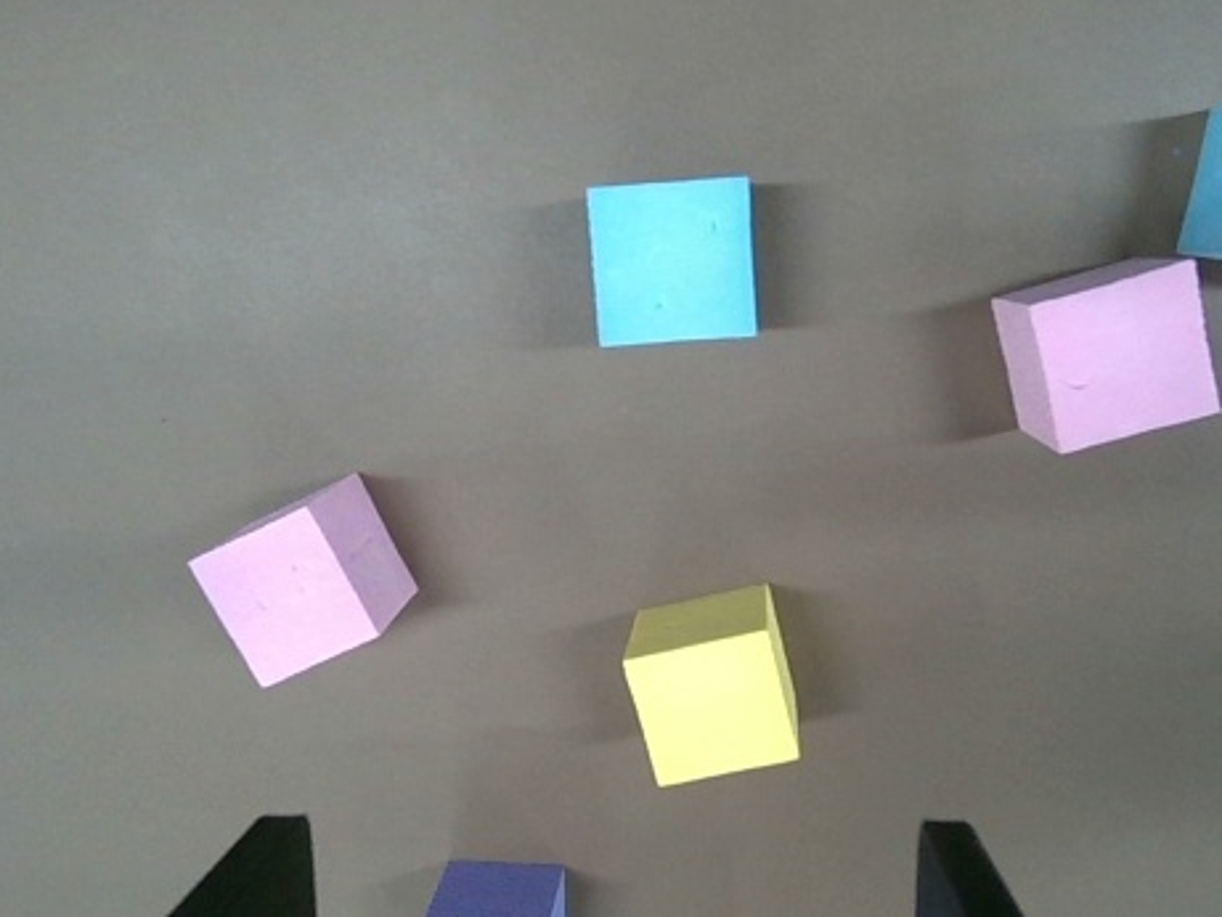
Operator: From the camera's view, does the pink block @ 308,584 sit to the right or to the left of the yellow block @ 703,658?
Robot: Left.
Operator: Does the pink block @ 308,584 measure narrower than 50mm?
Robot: Nope.
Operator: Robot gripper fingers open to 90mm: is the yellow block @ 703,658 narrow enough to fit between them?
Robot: Yep.
